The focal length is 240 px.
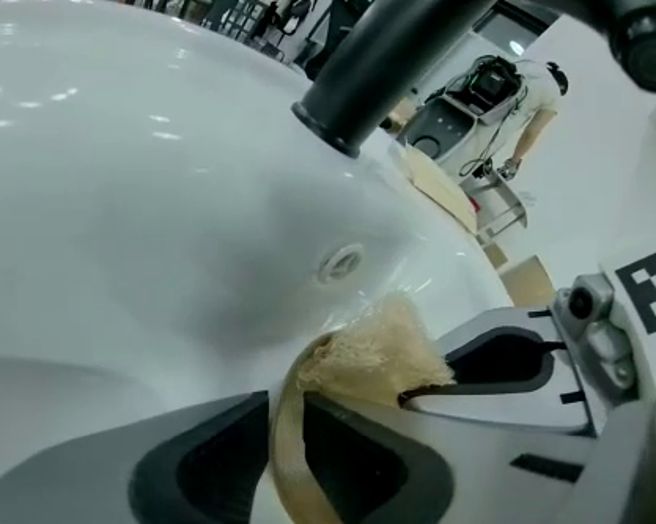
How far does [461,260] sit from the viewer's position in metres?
0.245

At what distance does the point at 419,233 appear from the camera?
0.182m

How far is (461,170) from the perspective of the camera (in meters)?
1.466

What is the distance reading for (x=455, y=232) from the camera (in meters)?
0.263

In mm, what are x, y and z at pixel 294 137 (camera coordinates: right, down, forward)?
(-13, -55, 99)

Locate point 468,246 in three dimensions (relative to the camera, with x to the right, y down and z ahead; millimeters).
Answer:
(174, -21, 280)

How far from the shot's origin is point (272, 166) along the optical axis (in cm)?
8.8

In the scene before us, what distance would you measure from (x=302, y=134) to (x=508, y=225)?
2137mm

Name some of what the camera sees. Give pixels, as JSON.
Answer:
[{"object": "sink", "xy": [74, 227]}, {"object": "brush", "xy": [298, 487]}, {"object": "curved black faucet", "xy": [422, 24]}]

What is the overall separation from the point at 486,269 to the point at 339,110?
0.293 m

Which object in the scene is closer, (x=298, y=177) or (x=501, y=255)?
(x=298, y=177)

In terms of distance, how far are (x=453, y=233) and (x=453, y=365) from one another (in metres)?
0.166

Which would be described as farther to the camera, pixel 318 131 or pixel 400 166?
pixel 400 166

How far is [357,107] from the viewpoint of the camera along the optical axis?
4.12 inches

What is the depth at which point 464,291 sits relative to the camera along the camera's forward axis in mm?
233

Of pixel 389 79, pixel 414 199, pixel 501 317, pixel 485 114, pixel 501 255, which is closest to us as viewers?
pixel 389 79

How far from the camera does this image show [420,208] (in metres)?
0.193
